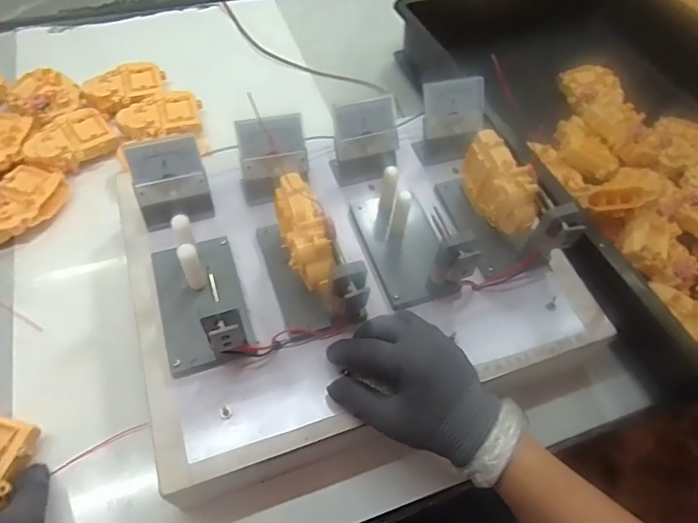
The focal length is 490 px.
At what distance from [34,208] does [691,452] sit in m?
1.269

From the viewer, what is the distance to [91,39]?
757mm

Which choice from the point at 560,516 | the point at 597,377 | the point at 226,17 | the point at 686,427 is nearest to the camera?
the point at 560,516

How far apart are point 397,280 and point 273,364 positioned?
13.3 cm

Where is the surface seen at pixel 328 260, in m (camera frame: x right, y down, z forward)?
(-0.016, -0.001, 0.379)

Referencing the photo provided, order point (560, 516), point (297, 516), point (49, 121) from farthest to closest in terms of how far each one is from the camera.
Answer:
point (49, 121), point (297, 516), point (560, 516)

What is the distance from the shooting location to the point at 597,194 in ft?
1.700

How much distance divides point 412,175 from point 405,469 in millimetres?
298

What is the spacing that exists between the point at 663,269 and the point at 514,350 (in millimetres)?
213

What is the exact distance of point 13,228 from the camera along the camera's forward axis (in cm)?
52.0

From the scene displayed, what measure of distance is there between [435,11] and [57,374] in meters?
0.901

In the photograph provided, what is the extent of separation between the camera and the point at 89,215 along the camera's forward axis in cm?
55.3

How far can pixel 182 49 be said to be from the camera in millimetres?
771

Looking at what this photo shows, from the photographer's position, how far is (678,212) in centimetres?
55.0

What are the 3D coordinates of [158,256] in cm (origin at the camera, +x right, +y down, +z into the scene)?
(-17.2, -0.5, 44.4)

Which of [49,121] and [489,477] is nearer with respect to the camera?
[489,477]

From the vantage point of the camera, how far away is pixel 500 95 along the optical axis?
38.28 inches

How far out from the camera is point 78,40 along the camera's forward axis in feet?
2.467

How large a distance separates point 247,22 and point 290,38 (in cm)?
7.3

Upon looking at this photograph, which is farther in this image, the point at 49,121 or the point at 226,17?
the point at 226,17

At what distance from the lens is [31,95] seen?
0.625m

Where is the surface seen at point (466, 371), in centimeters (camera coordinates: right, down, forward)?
(9.1, 8.4, 37.7)

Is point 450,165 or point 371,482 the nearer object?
point 371,482
